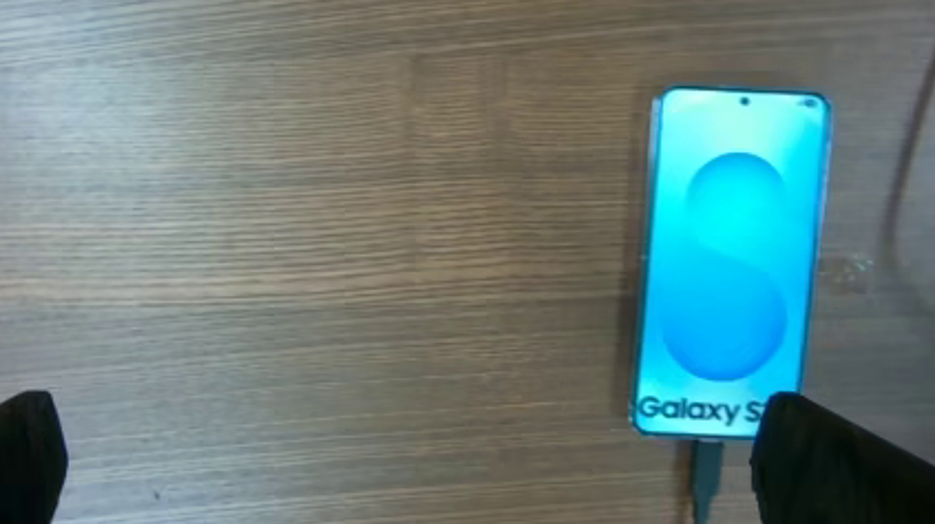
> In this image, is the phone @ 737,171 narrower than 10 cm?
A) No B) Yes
B)
